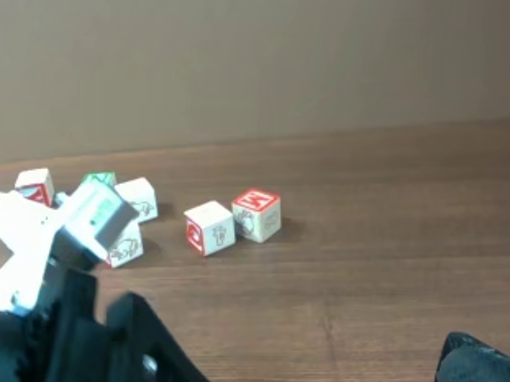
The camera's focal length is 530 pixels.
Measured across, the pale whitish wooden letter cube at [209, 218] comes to 40 mm.
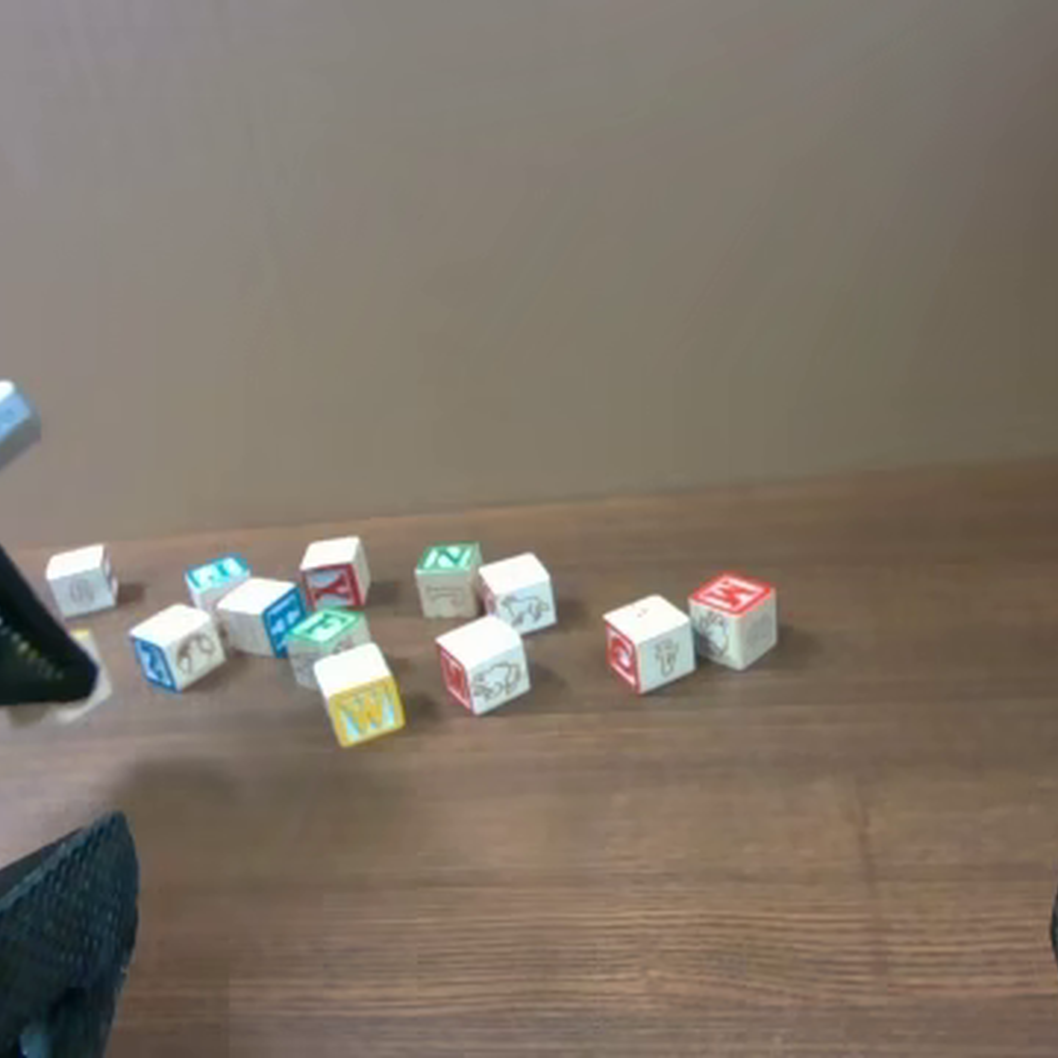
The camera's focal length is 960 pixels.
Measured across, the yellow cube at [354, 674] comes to 30 mm.
